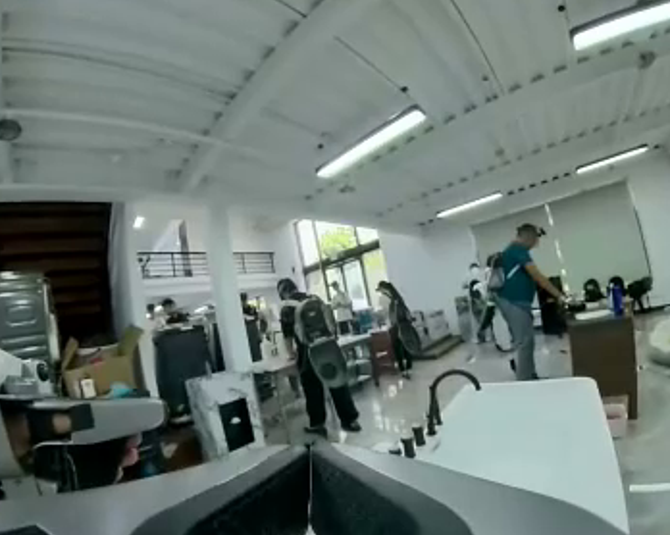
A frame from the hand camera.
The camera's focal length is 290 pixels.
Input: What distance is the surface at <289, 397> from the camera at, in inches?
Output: Depth: 127.2in.
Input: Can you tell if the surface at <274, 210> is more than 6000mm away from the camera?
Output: no
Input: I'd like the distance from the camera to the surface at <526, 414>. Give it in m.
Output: 1.101m or so.
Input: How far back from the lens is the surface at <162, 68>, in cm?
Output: Somewhere near 155.9cm.
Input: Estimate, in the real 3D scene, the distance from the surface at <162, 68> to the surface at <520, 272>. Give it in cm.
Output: Around 332.1cm.
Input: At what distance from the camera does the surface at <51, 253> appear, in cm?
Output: 235.3cm from the camera.
